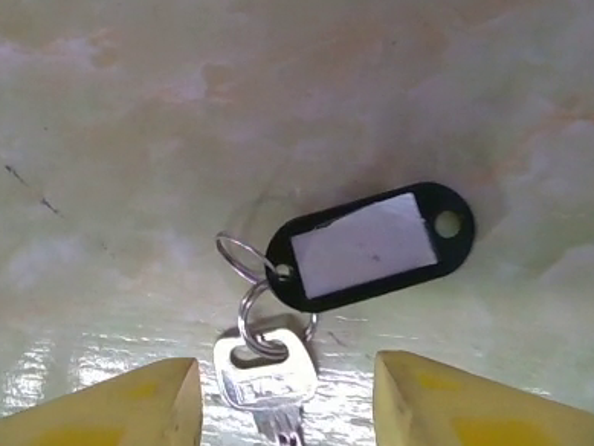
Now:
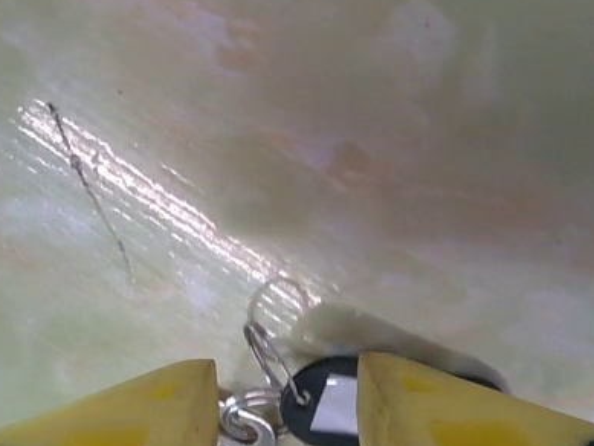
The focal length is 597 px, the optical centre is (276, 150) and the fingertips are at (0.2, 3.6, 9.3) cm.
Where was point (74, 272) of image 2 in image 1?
[81, 292]
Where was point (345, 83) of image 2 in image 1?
[182, 28]
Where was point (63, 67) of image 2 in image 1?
[3, 135]
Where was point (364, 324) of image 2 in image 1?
[307, 198]
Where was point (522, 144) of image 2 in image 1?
out of view
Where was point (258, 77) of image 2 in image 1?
[126, 60]
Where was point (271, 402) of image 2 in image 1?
[263, 295]
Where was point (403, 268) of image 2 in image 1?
[304, 132]
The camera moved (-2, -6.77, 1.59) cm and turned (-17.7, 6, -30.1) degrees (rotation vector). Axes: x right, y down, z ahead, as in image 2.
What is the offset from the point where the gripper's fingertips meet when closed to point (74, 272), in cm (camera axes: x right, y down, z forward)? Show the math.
In image 1: (81, 292)
Lens distortion: small
With the camera's turn undone = (81, 292) rotated by (17.7, -6, 30.1) degrees = (12, -23)
Shift in y = -23 - 272 = -295 px
Pixels from centre = -23 - 150 = -173 px
Depth = (focal length × move down - pixels from centre × move ahead) / shift = (597 × (-6.77) - (-173) × 1.59) / (-295) = (-4041.69 - (-275.07)) / (-295) = -3766.62 / (-295) = 12.8 cm
Right of the camera = (x - centre x) × depth / focal length = (74 - 276) × 12.8 / 597 = -4.3 cm
Down from the camera = (y - centre y) × depth / focal length = (272 - 150) × 12.8 / 597 = 2.6 cm
From the fingertips = (right, down, depth) - fingertips = (-4.3, 2.6, 12.8) - (0.2, 3.6, 9.3) = (-4.5, -1.0, 3.5) cm
Is that point where the fingertips would close? no
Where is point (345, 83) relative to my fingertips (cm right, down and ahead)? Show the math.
In image 1: (182, 28)
Lens distortion: small
With the camera's turn undone = (182, 28) rotated by (17.7, -6, 30.1) degrees = (241, -235)
Shift in y = -235 - 83 = -318 px
Pixels from centre = -235 - 150 = -385 px
Depth = (focal length × move down - pixels from centre × move ahead) / shift = (597 × (-6.77) - (-385) × 1.59) / (-318) = (-4041.69 - (-612.15)) / (-318) = -3429.54 / (-318) = 10.8 cm
Right of the camera = (x - centre x) × depth / focal length = (345 - 276) × 10.8 / 597 = 1.2 cm
Down from the camera = (y - centre y) × depth / focal length = (83 - 150) × 10.8 / 597 = -1.2 cm
From the fingertips = (right, down, depth) - fingertips = (1.2, -1.2, 10.8) - (0.2, 3.6, 9.3) = (1.0, -4.8, 1.5) cm
Is that point where the fingertips would close? no
